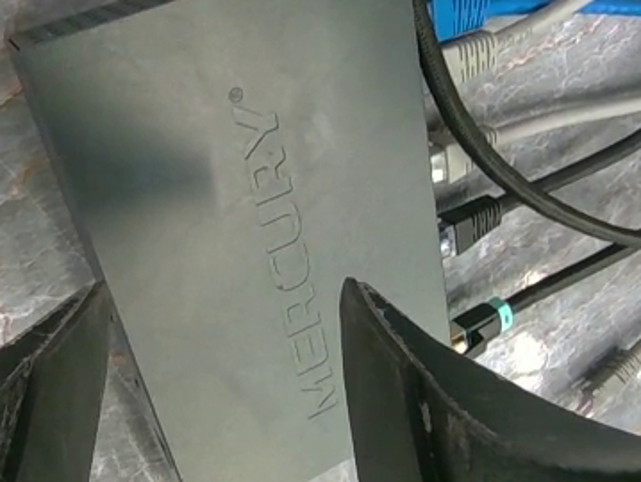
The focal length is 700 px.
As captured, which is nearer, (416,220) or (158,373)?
(158,373)

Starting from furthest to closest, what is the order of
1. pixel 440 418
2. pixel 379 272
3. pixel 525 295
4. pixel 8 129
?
1. pixel 525 295
2. pixel 379 272
3. pixel 8 129
4. pixel 440 418

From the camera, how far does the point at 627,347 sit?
34.4cm

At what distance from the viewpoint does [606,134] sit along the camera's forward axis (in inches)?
11.03

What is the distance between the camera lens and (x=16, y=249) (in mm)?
181

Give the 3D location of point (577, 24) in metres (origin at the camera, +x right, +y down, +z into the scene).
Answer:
(0.088, -0.075, 0.251)

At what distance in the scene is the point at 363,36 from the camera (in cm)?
18.0

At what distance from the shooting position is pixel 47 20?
6.42 inches

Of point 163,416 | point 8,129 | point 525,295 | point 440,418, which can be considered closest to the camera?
point 440,418

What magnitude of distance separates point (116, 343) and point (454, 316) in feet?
0.436

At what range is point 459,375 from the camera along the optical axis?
102mm

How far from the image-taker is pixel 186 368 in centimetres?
19.2

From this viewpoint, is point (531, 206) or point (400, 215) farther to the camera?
point (531, 206)

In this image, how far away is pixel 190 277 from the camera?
7.14 inches

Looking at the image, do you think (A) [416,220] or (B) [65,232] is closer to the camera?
(B) [65,232]

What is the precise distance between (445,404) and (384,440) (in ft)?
0.079

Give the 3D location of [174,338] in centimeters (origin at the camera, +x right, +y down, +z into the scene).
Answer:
(-3.9, 2.6, 18.6)

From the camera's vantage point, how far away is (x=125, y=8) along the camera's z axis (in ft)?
0.511

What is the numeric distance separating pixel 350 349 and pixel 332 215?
0.200 feet

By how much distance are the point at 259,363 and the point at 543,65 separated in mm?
143

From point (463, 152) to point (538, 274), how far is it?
89 millimetres

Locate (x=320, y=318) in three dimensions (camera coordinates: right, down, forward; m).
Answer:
(0.000, 0.023, 0.210)

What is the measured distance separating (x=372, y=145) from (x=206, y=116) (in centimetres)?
5.0
